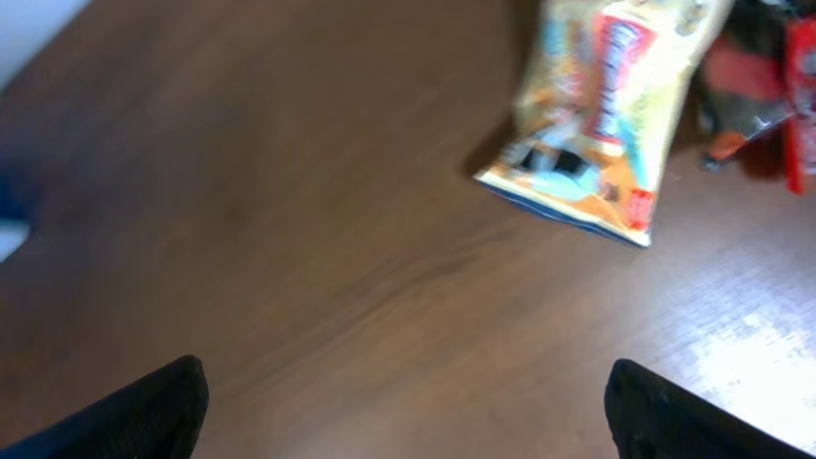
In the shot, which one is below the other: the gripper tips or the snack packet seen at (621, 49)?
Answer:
The gripper tips appear below the snack packet seen at (621, 49) in the shot.
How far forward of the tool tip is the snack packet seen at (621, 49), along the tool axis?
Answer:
0.238 m along the approach axis.
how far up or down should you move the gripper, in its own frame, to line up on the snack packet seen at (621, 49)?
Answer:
Move 0.066 m up.
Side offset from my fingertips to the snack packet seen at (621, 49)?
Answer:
Should be 0.148 m to the right.
